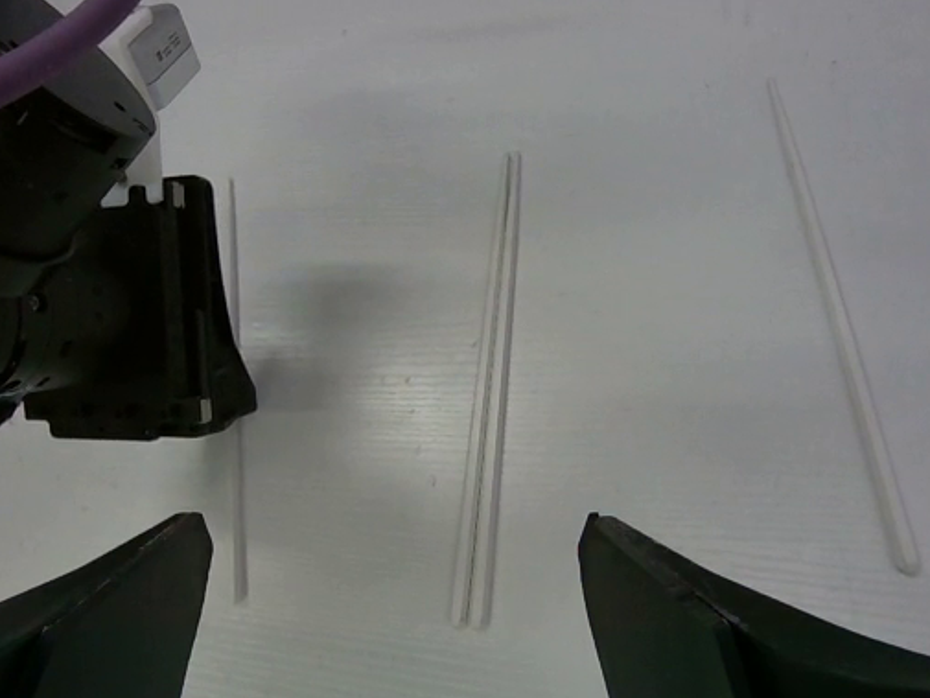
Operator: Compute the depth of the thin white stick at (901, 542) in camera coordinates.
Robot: 276 millimetres.
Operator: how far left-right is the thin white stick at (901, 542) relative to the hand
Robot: 196 millimetres right.
